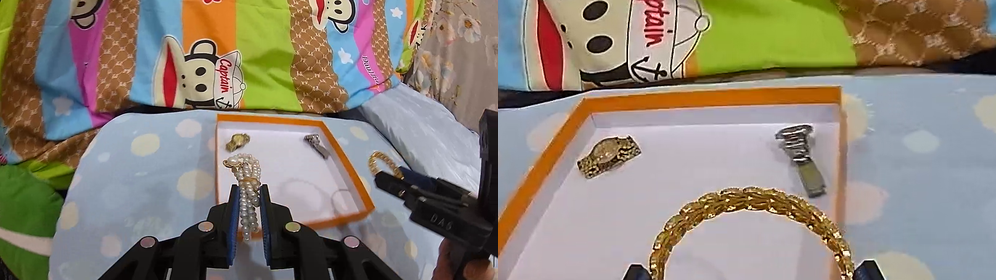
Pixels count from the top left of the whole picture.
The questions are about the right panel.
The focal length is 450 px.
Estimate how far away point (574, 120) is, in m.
0.335
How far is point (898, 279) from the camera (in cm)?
21.7
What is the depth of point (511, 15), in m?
0.453
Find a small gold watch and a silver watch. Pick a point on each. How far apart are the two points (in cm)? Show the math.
Small gold watch: at (610, 156), depth ~ 31.4 cm
Silver watch: at (804, 159), depth ~ 28.3 cm
Gap in the image plane ~ 13.6 cm
Depth gap = 31.4 - 28.3 = 3.1 cm
Total distance = sqrt(gap in the image plane**2 + depth gap**2) = sqrt(13.6**2 + 3.1**2) = 13.9 cm
